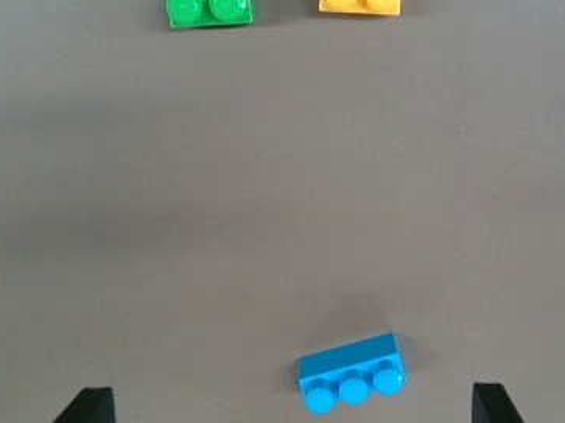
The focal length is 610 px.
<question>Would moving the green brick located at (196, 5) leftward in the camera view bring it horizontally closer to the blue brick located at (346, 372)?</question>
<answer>No.</answer>
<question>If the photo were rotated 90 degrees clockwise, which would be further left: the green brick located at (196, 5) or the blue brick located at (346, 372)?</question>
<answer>The blue brick.</answer>
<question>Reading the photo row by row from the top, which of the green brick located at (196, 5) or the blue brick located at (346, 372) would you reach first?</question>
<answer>The green brick.</answer>
